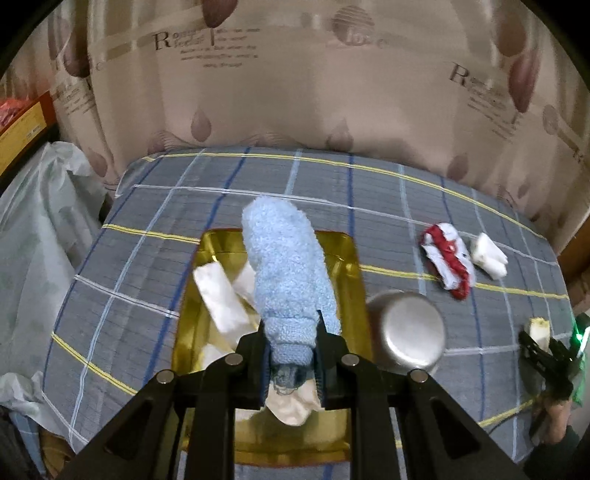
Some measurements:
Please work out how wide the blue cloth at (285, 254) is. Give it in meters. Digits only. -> 0.040
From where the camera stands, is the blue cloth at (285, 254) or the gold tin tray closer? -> blue cloth
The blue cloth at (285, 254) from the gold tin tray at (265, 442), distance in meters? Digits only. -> 0.188
